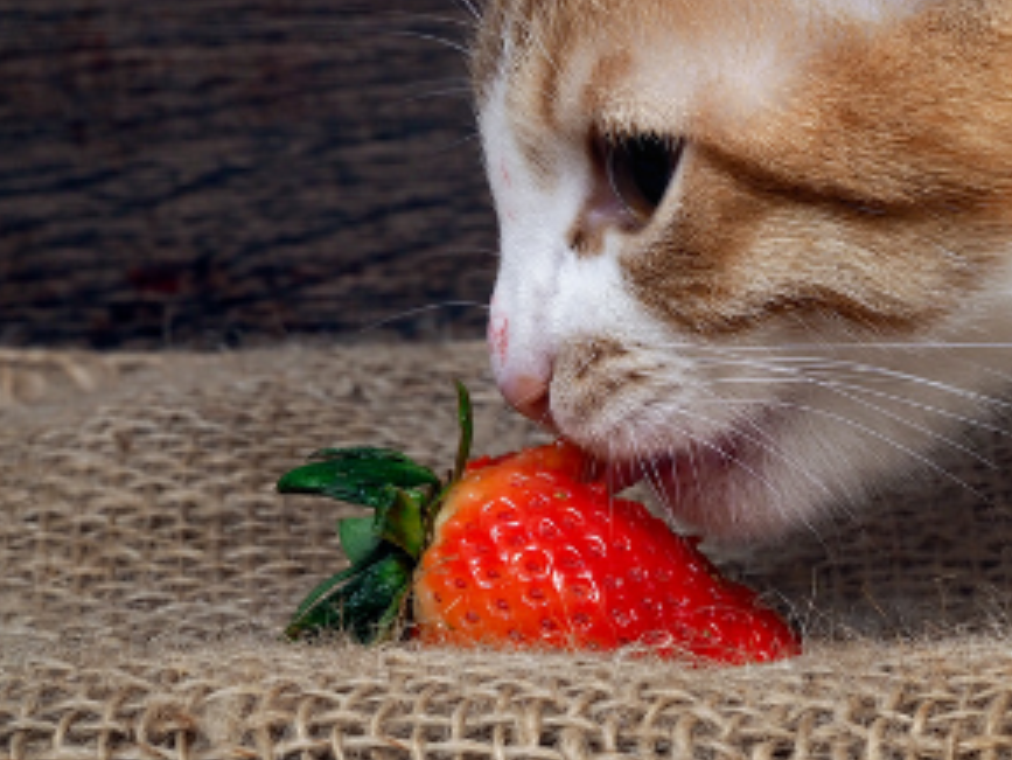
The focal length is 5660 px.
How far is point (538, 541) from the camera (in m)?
0.634
